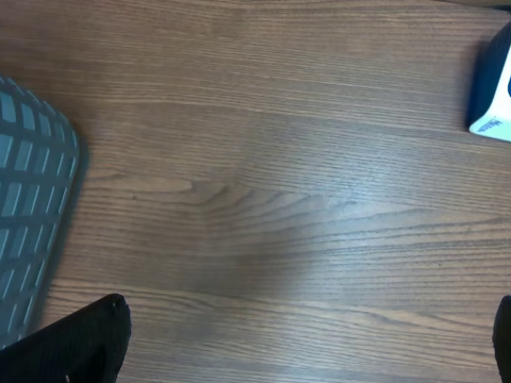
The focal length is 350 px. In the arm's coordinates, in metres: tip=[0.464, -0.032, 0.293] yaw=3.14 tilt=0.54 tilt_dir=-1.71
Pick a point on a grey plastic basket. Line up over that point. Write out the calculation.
Grey plastic basket: pixel (25, 153)
Spot straight below the gripper: (285, 243)
Error right in the picture: about -0.211 m
Error up in the picture: about 0.078 m
Picture right, in the arm's axes = (cos(yaw), sin(yaw)) = (cos(3.14), sin(3.14)) = (-1.000, 0.002)
Picture up, in the arm's axes = (-sin(yaw), cos(yaw)) = (-0.002, -1.000)
Move = error right * picture right + error up * picture up = -0.211 * (-1.000, 0.002) + 0.078 * (-0.002, -1.000) = (0.211, -0.078) m
Goal = tip + move = (0.464, -0.032) + (0.211, -0.078) = (0.675, -0.110) m
Length of the move = sqrt(0.211^2 + (-0.078)^2) = 0.225 m
Lined up already (within 0.02 m)? 0.225 >= 0.02, so no
